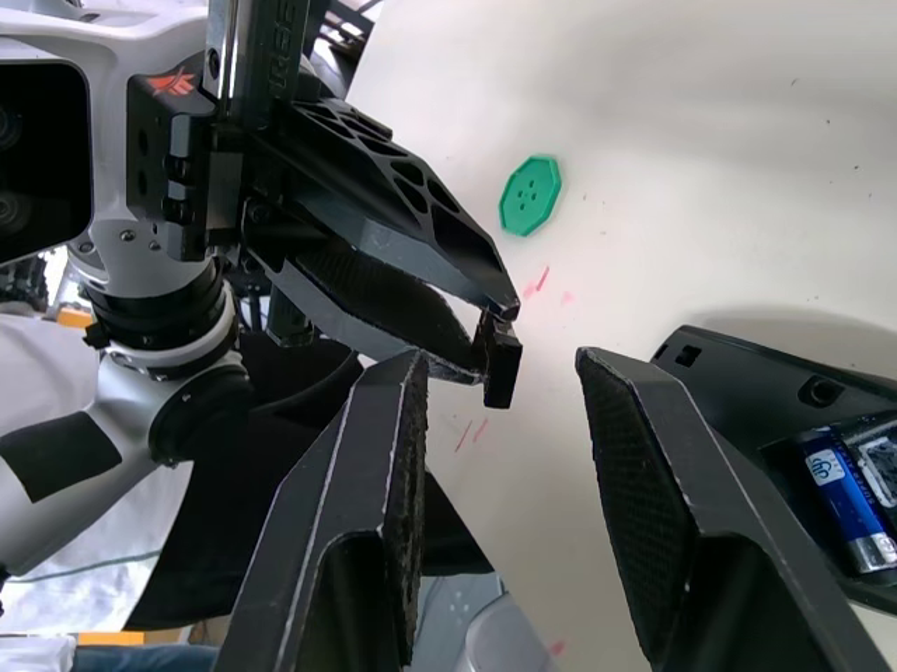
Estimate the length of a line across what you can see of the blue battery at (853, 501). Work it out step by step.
Real span ≈ 1.1 cm
Edge pixels: (831, 512), (871, 493)
Span in pixels = √((871 − 831)² + (512 − 493)²) = 44 px
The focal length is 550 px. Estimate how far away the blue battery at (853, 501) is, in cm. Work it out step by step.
Depth = focal length × real span / span in pixels = 550 × 1.1 / 44 = 13.8 cm
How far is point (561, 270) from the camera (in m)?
0.273
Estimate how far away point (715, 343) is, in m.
0.175
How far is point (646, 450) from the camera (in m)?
0.067
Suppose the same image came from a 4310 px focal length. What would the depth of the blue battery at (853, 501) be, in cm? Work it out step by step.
Depth = focal length × real span / span in pixels = 4310 × 1.1 / 44 = 107.8 cm
